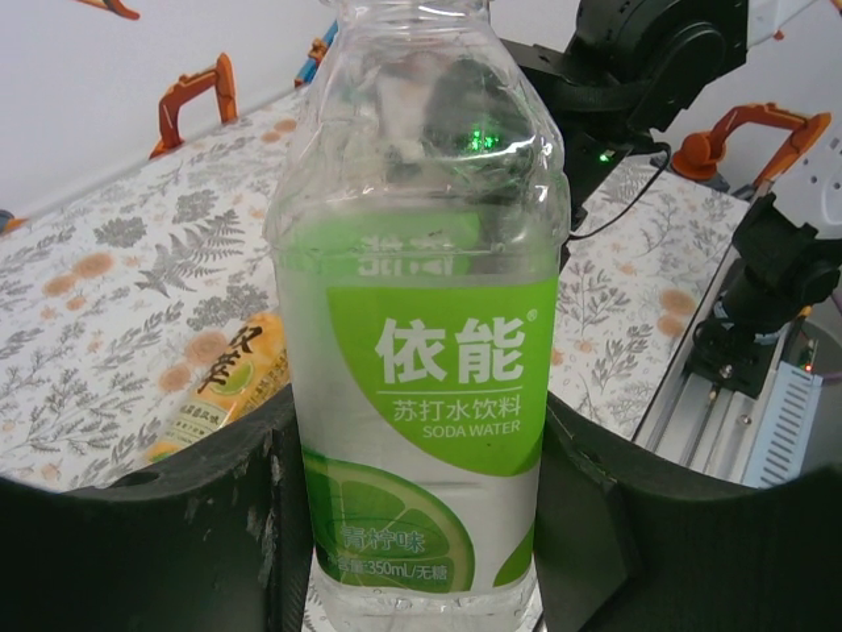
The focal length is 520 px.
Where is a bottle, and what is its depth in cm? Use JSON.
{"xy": [419, 217], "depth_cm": 8.1}
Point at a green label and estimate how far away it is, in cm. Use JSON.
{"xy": [449, 361], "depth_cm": 8.9}
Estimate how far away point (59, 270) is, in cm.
57.5
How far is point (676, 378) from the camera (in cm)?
50.9
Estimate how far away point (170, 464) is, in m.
0.078
